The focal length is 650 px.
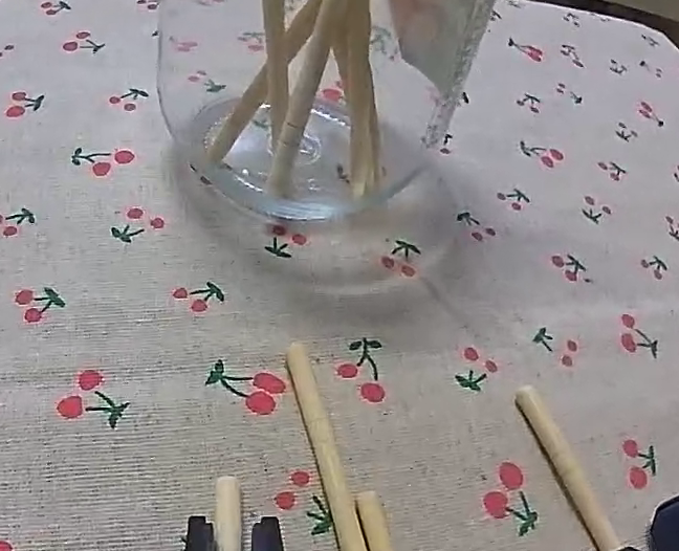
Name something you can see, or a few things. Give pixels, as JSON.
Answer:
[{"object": "clear glass jar", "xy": [337, 9]}]

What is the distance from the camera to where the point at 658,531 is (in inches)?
5.60

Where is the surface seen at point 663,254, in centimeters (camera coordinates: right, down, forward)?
(12.3, -1.2, 22.2)

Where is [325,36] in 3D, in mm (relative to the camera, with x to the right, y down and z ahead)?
(-1, -52, 133)

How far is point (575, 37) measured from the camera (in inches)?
12.45

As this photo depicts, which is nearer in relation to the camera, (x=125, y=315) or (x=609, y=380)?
(x=125, y=315)

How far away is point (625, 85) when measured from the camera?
0.299 m

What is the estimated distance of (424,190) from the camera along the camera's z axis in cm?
21.0

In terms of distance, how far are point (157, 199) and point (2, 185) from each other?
0.155 ft

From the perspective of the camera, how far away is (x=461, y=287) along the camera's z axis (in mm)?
186

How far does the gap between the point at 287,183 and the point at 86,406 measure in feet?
0.263

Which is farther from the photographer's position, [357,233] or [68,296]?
[357,233]

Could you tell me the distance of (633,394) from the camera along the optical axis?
0.176 m

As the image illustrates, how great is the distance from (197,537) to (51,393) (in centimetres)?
5.0

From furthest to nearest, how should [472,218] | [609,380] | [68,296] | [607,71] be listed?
[607,71]
[472,218]
[609,380]
[68,296]

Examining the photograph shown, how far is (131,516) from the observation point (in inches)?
4.79

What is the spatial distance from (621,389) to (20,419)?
6.38 inches

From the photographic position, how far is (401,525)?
0.443 feet
